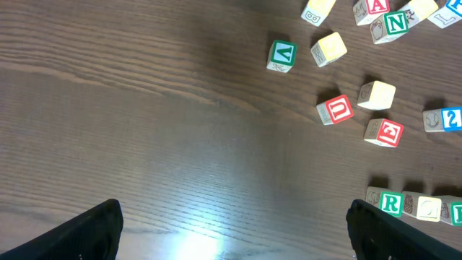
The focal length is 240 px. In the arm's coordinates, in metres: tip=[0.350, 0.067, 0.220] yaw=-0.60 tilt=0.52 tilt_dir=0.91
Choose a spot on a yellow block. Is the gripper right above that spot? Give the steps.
Yellow block: at (330, 42)
Going straight down, the gripper lands at: (225, 165)
Offset right in the picture ≈ 0.132 m
Offset up in the picture ≈ 0.161 m
Picture right, in the arm's axes = (cos(yaw), sin(yaw)) = (cos(-0.60), sin(-0.60)) = (0.825, -0.565)
Picture up, in the arm's axes = (-sin(yaw), cos(yaw)) = (0.565, 0.825)
Move = offset right * picture right + offset up * picture up = 0.132 * (0.825, -0.565) + 0.161 * (0.565, 0.825) = (0.200, 0.058) m
Target = tip + move = (0.350, 0.067) + (0.200, 0.058) = (0.550, 0.125) m
Distance to move = sqrt(0.200^2 + 0.058^2) = 0.208 m
Lined up (within 0.02 m)? 0.208 >= 0.02, so no
